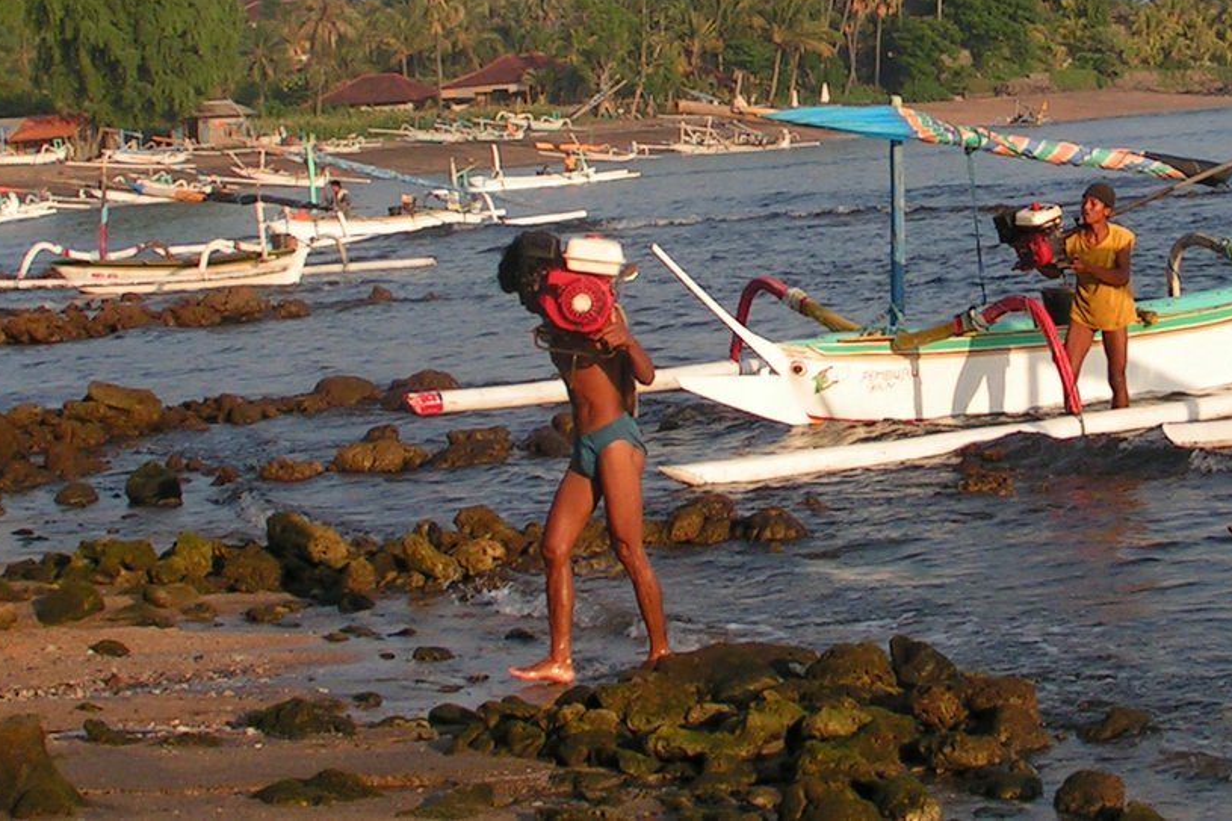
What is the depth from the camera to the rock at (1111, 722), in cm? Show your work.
Opposite edges: (1078, 734), (1152, 715)
Real size parallel to the image plane ≈ 29.3 cm
Apparent size = sqrt((1152 - 1078)^2 + (734 - 715)^2) = 76 px
Focal length ≈ 2110 px
Distance from the camera = focal length * real size / apparent size = 2110 * 29.3 / 76 = 813.5 cm
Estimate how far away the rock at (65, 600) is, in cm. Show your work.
Opposite edges: (33, 612), (104, 596)
Real size parallel to the image plane ≈ 34.3 cm
Apparent size = sqrt((104 - 33)^2 + (612 - 596)^2) = 73 px
Distance from the camera = focal length * real size / apparent size = 2110 * 34.3 / 73 = 991.4 cm
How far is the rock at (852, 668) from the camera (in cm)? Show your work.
Opposite edges: (806, 673), (894, 673)
Real size parallel to the image plane ≈ 34.0 cm
Apparent size = 894 - 806 = 88 px
Distance from the camera = focal length * real size / apparent size = 2110 * 34.0 / 88 = 815.2 cm
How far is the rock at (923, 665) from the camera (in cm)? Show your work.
Opposite edges: (890, 667), (957, 667)
Real size parallel to the image plane ≈ 26.2 cm
Apparent size = 957 - 890 = 67 px
Distance from the camera = focal length * real size / apparent size = 2110 * 26.2 / 67 = 825.1 cm
